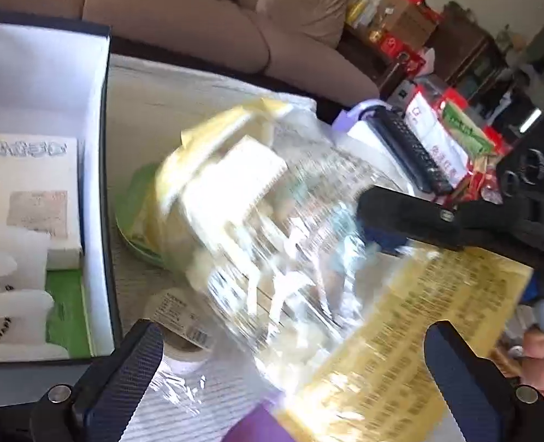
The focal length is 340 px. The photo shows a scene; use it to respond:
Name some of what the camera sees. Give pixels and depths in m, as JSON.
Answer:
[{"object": "wrapped tape roll", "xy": [180, 318], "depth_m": 0.227}]

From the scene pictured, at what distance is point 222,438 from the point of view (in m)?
0.201

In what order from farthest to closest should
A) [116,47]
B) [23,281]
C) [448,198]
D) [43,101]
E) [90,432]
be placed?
[116,47] → [448,198] → [43,101] → [23,281] → [90,432]

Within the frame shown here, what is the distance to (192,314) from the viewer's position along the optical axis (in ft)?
0.769

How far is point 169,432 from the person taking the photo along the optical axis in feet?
0.620

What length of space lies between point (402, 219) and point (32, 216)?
24.4 centimetres

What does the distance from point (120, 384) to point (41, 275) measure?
164mm

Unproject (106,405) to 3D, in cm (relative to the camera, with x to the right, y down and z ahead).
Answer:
(-4.3, 4.6, 7.0)

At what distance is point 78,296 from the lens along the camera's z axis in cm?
21.3

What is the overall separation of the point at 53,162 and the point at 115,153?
91 mm

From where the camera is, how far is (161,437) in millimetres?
184

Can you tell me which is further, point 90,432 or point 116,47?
point 116,47

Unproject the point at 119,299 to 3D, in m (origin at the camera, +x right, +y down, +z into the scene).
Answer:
(-0.117, 0.059, 0.236)

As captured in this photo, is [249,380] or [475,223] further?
[249,380]

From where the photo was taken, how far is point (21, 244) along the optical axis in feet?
0.617

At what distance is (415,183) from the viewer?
49.5cm

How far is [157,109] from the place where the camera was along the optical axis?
417 millimetres

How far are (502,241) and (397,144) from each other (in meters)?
0.407
